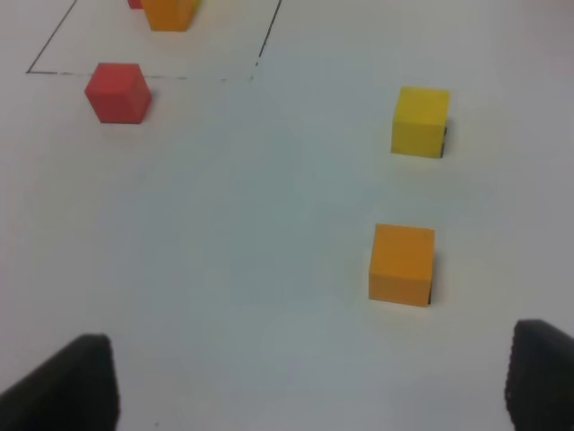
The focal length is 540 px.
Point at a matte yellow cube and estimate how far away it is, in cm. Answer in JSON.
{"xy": [419, 121], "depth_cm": 41.8}
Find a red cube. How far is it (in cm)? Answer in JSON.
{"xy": [118, 93], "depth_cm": 45.8}
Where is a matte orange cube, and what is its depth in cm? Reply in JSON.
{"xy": [404, 250], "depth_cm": 34.9}
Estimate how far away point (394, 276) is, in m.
0.341
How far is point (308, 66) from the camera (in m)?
0.531
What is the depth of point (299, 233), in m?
0.411
